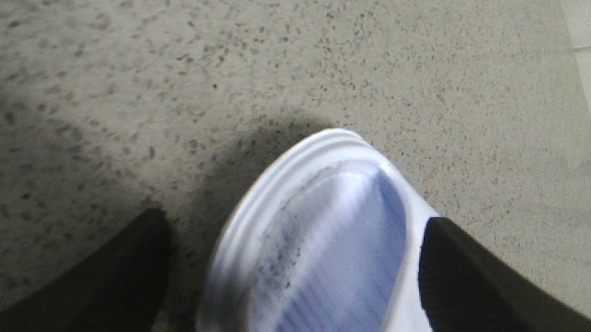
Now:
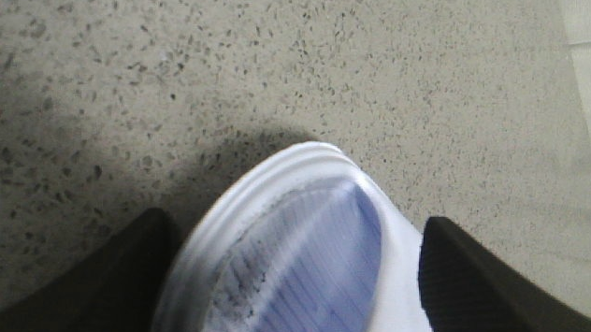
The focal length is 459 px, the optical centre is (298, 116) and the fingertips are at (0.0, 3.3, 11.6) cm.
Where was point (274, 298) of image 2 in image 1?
[308, 275]
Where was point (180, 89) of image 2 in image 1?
[220, 79]
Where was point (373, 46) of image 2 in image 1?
[390, 45]
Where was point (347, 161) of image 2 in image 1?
[369, 146]
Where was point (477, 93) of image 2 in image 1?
[487, 92]
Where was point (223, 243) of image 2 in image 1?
[261, 224]
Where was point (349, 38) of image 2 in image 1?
[368, 37]
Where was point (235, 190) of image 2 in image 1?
[268, 175]
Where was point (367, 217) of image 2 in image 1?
[390, 203]
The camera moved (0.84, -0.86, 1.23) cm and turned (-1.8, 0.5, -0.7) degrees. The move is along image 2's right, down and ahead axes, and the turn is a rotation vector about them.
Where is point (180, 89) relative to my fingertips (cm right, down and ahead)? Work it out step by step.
Match in image 1: (220, 79)
Lens distortion: small
Without the rotation = (220, 79) rotated by (1.8, -0.5, 0.7) degrees = (216, 63)
Disparity in x = 216 - 180 = 36 px
Pixels from centre = 216 - 298 = -82 px
Depth = (focal length * move right - pixels from centre * move ahead) / disparity = (459 * 0.84 - (-82) * 1.23) / 36 = (385.56 - (-100.86)) / 36 = 486.42 / 36 = 13.5 cm
Right of the camera = (x - centre x) * depth / focal length = (180 - 298) * 13.5 / 459 = -3.5 cm
Down from the camera = (y - centre y) * depth / focal length = (89 - 116) * 13.5 / 459 = -0.8 cm
From the fingertips = (right, down, depth) - fingertips = (-3.5, -0.8, 13.5) - (0.0, 3.3, 11.6) = (-3.5, -4.1, 1.9) cm
Is that point where the fingertips would close? no
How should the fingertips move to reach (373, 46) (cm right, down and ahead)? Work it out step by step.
Match in image 1: (390, 45)
Lens distortion: small
Without the rotation = (390, 45) rotated by (1.8, -0.5, 0.7) degrees = (387, 31)
Disparity in y = 31 - 46 = -15 px
Pixels from centre = 31 - 116 = -85 px
Depth = (focal length * move down - pixels from centre * move ahead) / disparity = (459 * (-0.86) - (-85) * 1.23) / (-15) = (-394.74 - (-104.55)) / (-15) = -290.19 / (-15) = 19.3 cm
Right of the camera = (x - centre x) * depth / focal length = (373 - 298) * 19.3 / 459 = 3.2 cm
Down from the camera = (y - centre y) * depth / focal length = (46 - 116) * 19.3 / 459 = -2.9 cm
From the fingertips = (right, down, depth) - fingertips = (3.2, -2.9, 19.3) - (0.0, 3.3, 11.6) = (3.2, -6.2, 7.7) cm
Is that point where the fingertips would close? no
